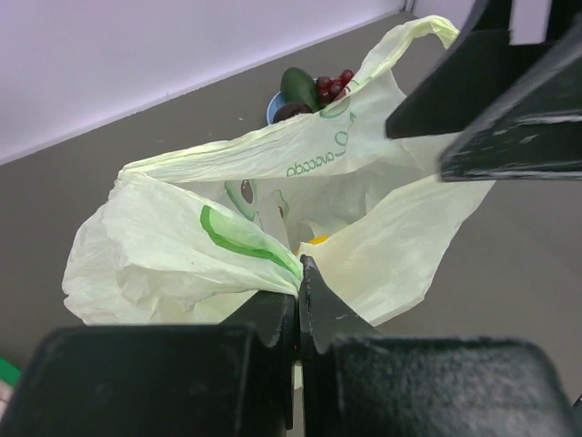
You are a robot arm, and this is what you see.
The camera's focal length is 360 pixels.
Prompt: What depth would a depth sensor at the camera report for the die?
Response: die not visible

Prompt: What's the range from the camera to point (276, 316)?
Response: around 8.6 cm

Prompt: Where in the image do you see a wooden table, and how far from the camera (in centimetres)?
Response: no wooden table visible

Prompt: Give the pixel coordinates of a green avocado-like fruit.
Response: (295, 83)

